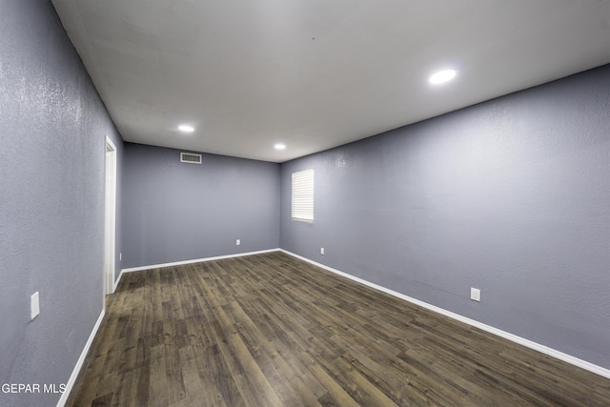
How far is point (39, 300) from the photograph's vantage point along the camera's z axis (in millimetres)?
1141

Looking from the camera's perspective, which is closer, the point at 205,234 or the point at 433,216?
the point at 433,216

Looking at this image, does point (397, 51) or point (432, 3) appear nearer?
point (432, 3)

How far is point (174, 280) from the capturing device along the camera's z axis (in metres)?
3.69

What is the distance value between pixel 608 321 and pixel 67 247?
4.01 m

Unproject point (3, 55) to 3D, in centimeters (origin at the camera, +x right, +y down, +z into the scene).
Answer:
(-117, -57, 86)

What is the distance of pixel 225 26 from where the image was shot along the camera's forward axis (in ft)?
4.46

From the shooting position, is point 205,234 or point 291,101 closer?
point 291,101

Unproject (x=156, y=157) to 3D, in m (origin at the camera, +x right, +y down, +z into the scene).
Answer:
(-2.90, -0.89, 4.33)

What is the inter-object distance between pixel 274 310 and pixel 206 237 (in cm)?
285

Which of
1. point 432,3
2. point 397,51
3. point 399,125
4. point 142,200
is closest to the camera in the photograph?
point 432,3

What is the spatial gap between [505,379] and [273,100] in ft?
10.3

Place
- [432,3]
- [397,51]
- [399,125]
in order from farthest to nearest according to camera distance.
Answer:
[399,125] > [397,51] > [432,3]

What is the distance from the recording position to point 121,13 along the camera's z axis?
1271 millimetres

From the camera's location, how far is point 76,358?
168 cm

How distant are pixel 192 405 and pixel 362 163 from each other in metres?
3.48

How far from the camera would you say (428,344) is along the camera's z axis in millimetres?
2100

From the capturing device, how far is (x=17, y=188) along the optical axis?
97 cm

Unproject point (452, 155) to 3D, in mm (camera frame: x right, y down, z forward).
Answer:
(1733, -561, 2607)

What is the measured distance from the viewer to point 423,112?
2.64 metres

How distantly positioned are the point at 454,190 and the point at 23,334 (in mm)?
3492

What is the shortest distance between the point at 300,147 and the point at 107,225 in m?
3.21

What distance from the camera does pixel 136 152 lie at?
4160 millimetres
